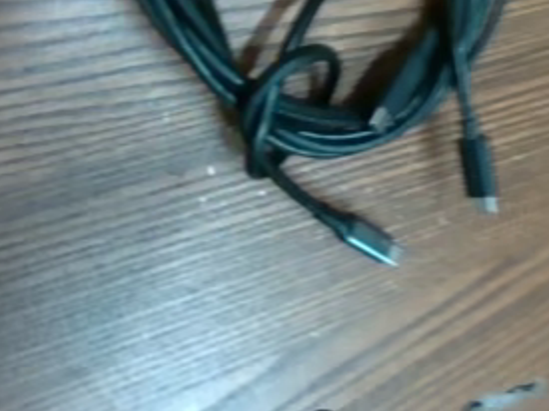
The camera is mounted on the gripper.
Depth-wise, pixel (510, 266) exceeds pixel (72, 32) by 0.09 m.
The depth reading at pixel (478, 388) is 0.30 m.
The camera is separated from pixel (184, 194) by 0.22 m.
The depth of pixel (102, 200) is 0.21 m.
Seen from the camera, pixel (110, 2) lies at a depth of 0.20 m.
